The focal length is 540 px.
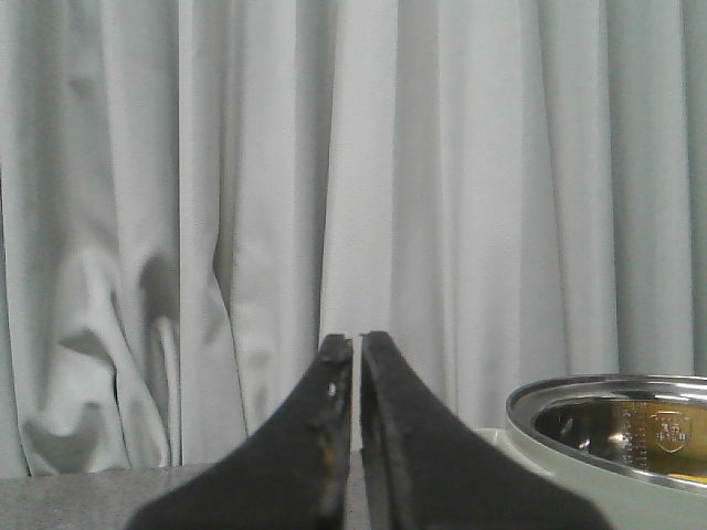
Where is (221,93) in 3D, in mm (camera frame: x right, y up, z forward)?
(-162, 182, 665)

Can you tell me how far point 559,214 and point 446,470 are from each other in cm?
72.6

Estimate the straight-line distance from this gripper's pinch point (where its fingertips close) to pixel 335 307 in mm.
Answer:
542

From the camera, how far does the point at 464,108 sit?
704 mm

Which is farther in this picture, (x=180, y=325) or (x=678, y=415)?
(x=180, y=325)

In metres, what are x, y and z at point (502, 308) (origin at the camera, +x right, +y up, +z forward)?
(0.185, -0.082, 0.684)

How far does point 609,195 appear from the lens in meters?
0.727

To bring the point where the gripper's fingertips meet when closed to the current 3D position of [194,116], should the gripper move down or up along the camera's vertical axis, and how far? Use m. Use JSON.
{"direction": "up", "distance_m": 0.176}

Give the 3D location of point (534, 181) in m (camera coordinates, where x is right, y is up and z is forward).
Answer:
(0.226, 0.077, 0.686)

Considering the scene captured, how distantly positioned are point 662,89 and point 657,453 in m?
0.537

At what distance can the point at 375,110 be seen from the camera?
0.656 m

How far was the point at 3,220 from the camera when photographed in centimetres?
57.9

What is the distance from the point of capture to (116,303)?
0.654 metres

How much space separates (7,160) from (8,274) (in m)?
0.120

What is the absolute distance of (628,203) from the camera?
0.771 m

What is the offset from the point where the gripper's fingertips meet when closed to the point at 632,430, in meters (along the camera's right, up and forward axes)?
(0.217, -0.113, 0.312)

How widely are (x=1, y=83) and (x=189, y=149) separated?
209 millimetres

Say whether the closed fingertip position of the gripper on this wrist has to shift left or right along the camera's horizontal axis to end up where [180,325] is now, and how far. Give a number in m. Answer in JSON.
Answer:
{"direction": "left", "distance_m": 0.197}

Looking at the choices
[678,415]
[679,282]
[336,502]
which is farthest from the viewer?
[679,282]

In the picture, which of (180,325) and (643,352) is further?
(643,352)

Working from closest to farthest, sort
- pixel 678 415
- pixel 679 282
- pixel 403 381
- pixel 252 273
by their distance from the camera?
pixel 403 381 → pixel 678 415 → pixel 252 273 → pixel 679 282

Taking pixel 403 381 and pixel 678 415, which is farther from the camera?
pixel 678 415

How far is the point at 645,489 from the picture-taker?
0.243 m

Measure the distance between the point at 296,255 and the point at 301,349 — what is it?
11.3 cm

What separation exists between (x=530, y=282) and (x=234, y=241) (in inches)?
14.62

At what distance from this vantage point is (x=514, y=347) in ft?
2.240

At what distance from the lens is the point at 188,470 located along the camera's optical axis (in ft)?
1.996
